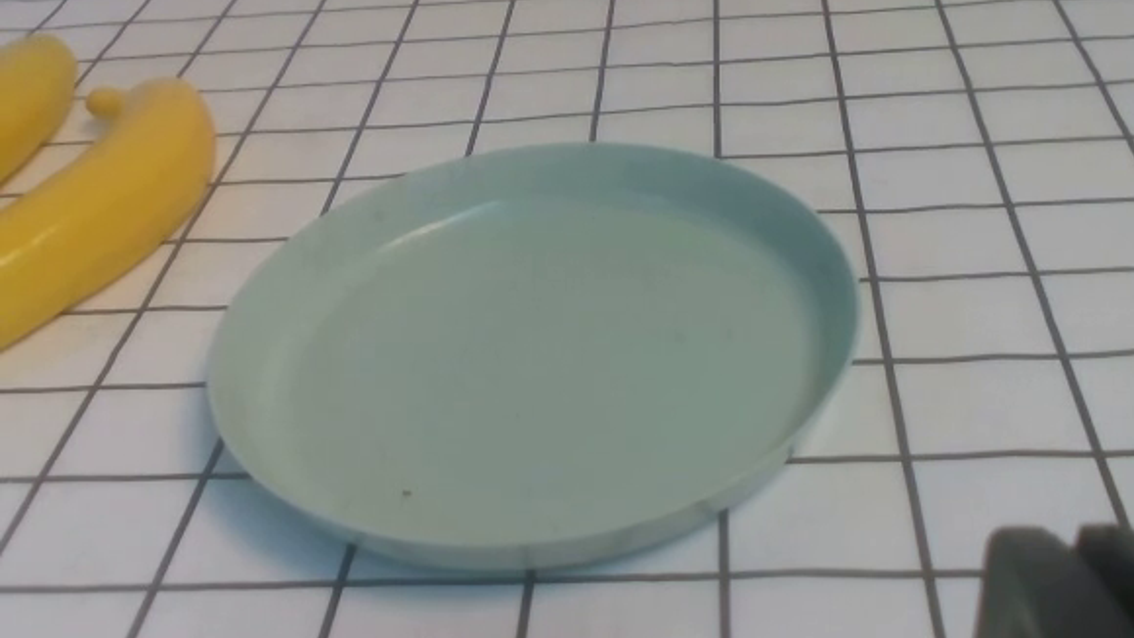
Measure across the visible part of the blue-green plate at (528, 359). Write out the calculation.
True size ≈ 18.6 cm
Opposite edges: (210, 387), (855, 328)
Size in the image = √((855 − 210)² + (387 − 328)²) = 648 px
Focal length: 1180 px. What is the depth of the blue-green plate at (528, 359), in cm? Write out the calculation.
Depth = focal length × true size ÷ size in the image = 1180 × 18.6 ÷ 648 = 33.9 cm
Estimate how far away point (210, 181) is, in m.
0.464
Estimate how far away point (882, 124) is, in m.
0.455
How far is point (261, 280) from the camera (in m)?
0.373
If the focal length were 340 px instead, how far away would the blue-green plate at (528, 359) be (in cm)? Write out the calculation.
Depth = focal length × true size ÷ size in the image = 340 × 18.6 ÷ 648 = 9.8 cm
